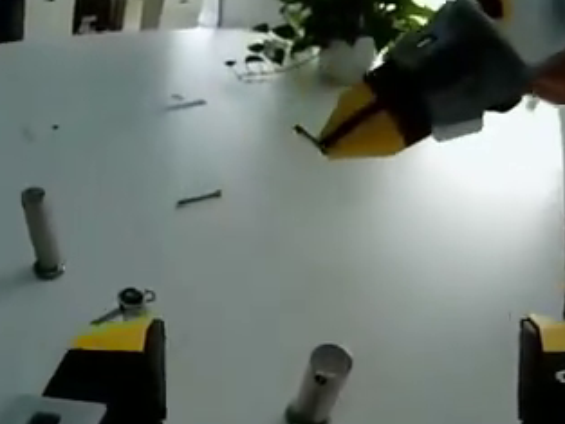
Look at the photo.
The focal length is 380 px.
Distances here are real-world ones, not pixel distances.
The distance separating the spot at [83, 199] and the spot at [320, 105] is roughly 0.478 m.
From where the picture was taken, the spot at [320, 105] is about 0.683 m away.
Of the two, the spot at [266, 87] and the spot at [76, 165], the one nearest the camera is the spot at [76, 165].
Of the spot at [161, 143] and the spot at [215, 302], the shallower in depth is the spot at [215, 302].
The spot at [83, 199] appears at a camera distance of 0.328 m.
